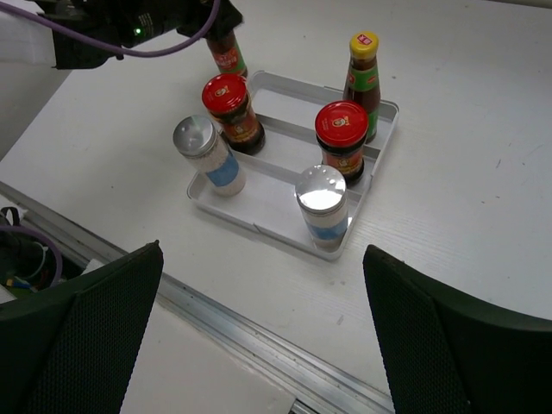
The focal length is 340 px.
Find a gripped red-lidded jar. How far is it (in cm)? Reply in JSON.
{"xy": [225, 97], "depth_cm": 47.3}
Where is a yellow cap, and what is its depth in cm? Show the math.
Position in the image: (365, 42)
Opposite edges: (349, 45), (378, 45)
Apparent size = 378 - 349 = 29 px
Physical size ~ 3.3 cm
Distance = focal length * physical size / apparent size = 340 * 3.3 / 29 = 38.7 cm
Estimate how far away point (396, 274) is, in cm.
10.8
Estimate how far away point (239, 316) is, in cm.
50.4
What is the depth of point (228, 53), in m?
0.604
